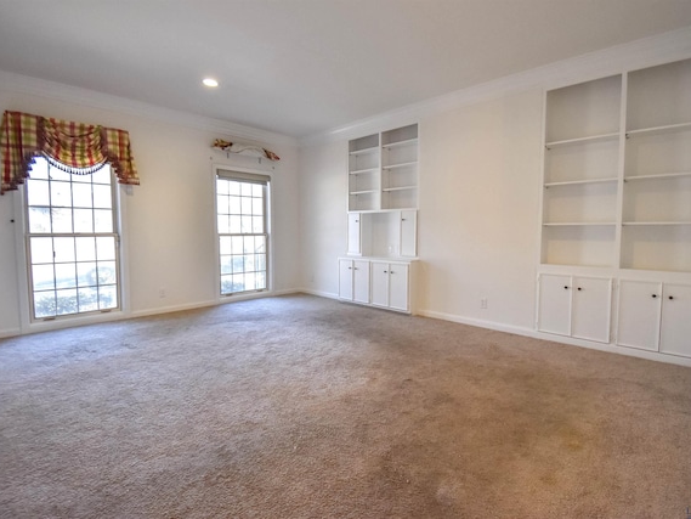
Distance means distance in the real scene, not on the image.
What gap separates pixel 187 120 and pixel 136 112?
2.21ft

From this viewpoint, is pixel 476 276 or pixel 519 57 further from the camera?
pixel 476 276

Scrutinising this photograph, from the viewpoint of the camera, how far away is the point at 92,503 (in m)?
1.63

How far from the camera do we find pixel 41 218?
4.40m

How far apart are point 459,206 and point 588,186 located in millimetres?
1383

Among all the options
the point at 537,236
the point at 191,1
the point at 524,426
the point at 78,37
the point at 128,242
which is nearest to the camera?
the point at 524,426

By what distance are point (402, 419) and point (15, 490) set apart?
1.95m

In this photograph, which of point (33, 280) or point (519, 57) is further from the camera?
point (33, 280)

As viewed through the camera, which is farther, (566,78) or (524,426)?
(566,78)

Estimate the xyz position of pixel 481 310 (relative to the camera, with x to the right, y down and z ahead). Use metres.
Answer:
(1.67, 0.62, 4.50)

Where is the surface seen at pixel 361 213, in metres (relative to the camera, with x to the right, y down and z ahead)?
(0.25, -0.73, 5.88)

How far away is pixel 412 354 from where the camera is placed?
3.54 m

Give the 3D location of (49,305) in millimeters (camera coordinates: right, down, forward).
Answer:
(-3528, 550, 4496)

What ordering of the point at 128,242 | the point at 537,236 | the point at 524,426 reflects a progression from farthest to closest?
1. the point at 128,242
2. the point at 537,236
3. the point at 524,426

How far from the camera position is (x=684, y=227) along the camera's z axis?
10.9ft

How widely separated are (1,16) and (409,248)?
4655 millimetres

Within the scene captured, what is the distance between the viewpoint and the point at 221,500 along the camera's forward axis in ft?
5.38

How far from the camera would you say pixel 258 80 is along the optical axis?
4.19 metres

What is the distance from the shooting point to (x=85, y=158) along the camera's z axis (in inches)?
179

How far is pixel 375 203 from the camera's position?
19.3ft

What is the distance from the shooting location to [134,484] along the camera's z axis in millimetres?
1751

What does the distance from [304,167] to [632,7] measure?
5056 mm

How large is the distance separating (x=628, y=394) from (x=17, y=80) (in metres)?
6.51
